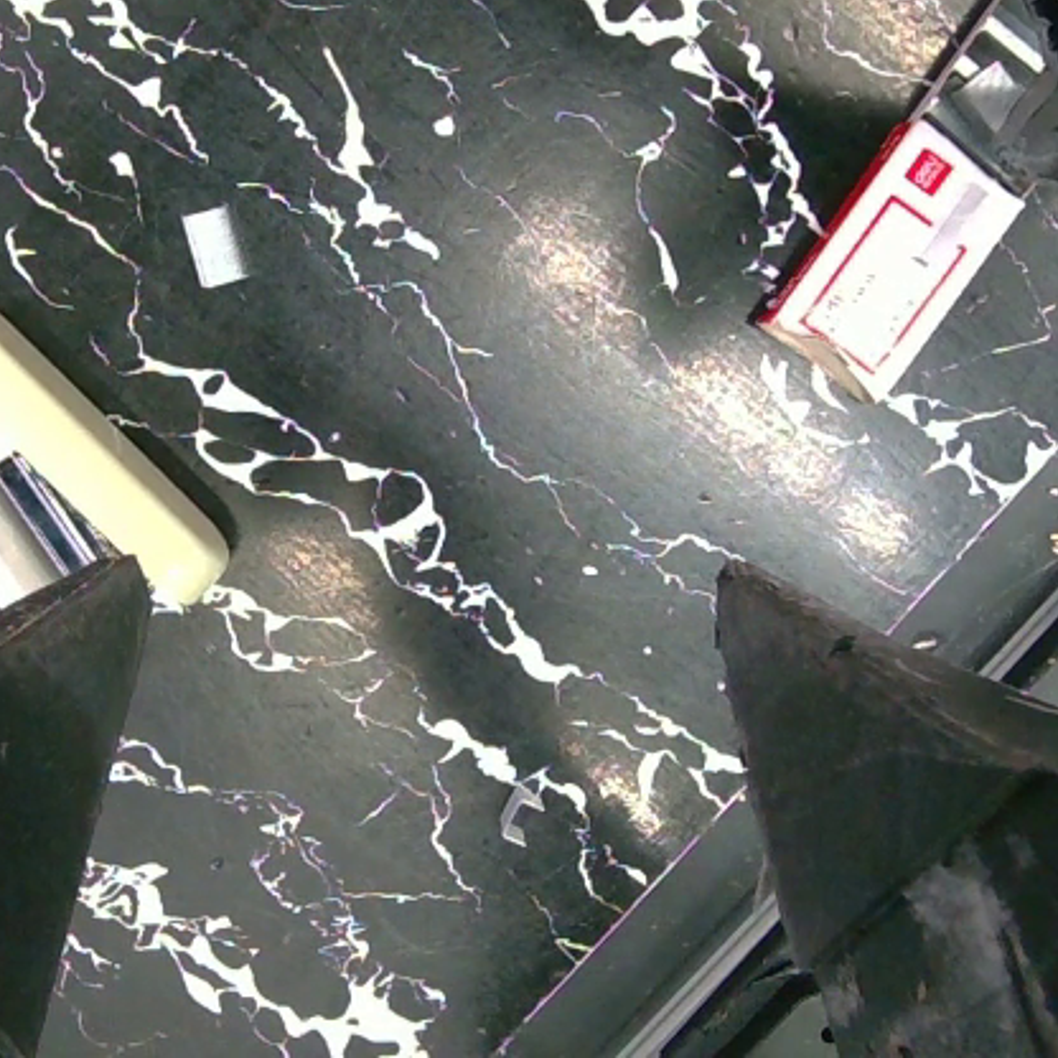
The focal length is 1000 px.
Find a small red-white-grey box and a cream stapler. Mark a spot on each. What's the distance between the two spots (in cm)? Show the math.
Small red-white-grey box: at (927, 217), depth ≈ 26.9 cm
Cream stapler: at (21, 471), depth ≈ 26.4 cm
Gap across the image ≈ 25.5 cm
Depth gap = 26.9 - 26.4 = 0.5 cm
Straight-line distance = √(gap across the image² + depth gap²) = √(25.5² + 0.5²) = 25.5 cm
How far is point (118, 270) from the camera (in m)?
0.28
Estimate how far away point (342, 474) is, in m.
0.29
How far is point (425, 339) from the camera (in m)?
0.28
